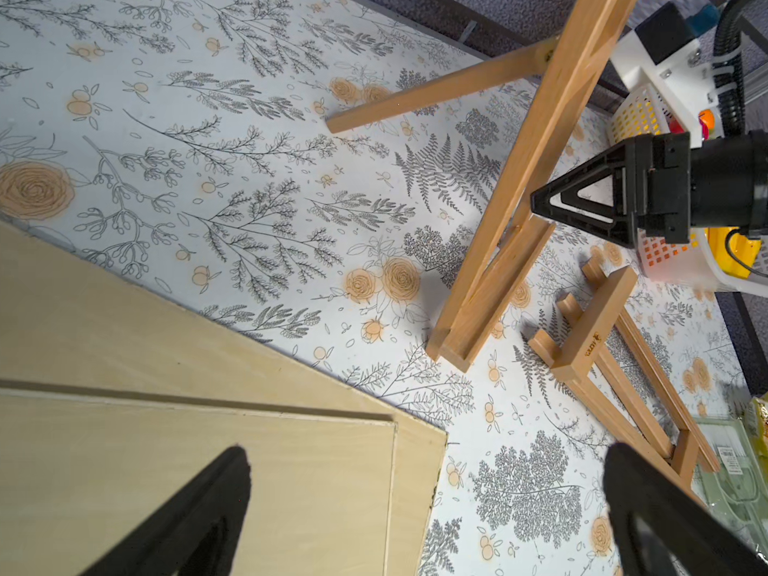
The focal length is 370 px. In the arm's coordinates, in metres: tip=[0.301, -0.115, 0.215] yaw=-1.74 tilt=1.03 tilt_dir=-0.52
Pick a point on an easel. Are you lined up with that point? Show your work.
Easel: at (570, 58)
Spot straight below the gripper: (281, 453)
Offset right in the picture: about 0.065 m
Offset up in the picture: about 0.157 m
Picture right, in the arm's axes = (cos(yaw), sin(yaw)) = (cos(-1.74), sin(-1.74)) = (-0.168, -0.986)
Picture up, in the arm's axes = (-sin(yaw), cos(yaw)) = (0.986, -0.168)
Move = offset right * picture right + offset up * picture up = 0.065 * (-0.168, -0.986) + 0.157 * (0.986, -0.168) = (0.144, -0.090) m
Target = tip + move = (0.301, -0.115) + (0.144, -0.090) = (0.445, -0.205) m
Distance to move = sqrt(0.144^2 + (-0.090)^2) = 0.170 m
Lined up (within 0.02 m)? 0.170 >= 0.02, so no
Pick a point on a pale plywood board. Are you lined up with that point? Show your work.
Pale plywood board: at (25, 315)
Spot straight below the gripper: (281, 453)
Offset right in the picture: about -0.149 m
Offset up in the picture: about 0.065 m
Picture right, in the arm's axes = (cos(yaw), sin(yaw)) = (cos(-1.74), sin(-1.74)) = (-0.168, -0.986)
Picture up, in the arm's axes = (-sin(yaw), cos(yaw)) = (0.986, -0.168)
Move = offset right * picture right + offset up * picture up = -0.149 * (-0.168, -0.986) + 0.065 * (0.986, -0.168) = (0.089, 0.136) m
Target = tip + move = (0.301, -0.115) + (0.089, 0.136) = (0.390, 0.021) m
Distance to move = sqrt(0.089^2 + 0.136^2) = 0.163 m
Lined up (within 0.02 m)? 0.163 >= 0.02, so no
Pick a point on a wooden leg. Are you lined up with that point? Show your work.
Wooden leg: at (349, 119)
Spot straight below the gripper: (281, 453)
Offset right in the picture: about 0.013 m
Offset up in the picture: about 0.259 m
Picture right, in the arm's axes = (cos(yaw), sin(yaw)) = (cos(-1.74), sin(-1.74)) = (-0.168, -0.986)
Picture up, in the arm's axes = (-sin(yaw), cos(yaw)) = (0.986, -0.168)
Move = offset right * picture right + offset up * picture up = 0.013 * (-0.168, -0.986) + 0.259 * (0.986, -0.168) = (0.253, -0.056) m
Target = tip + move = (0.301, -0.115) + (0.253, -0.056) = (0.554, -0.171) m
Distance to move = sqrt(0.253^2 + (-0.056)^2) = 0.259 m
Lined up (within 0.02 m)? 0.259 >= 0.02, so no
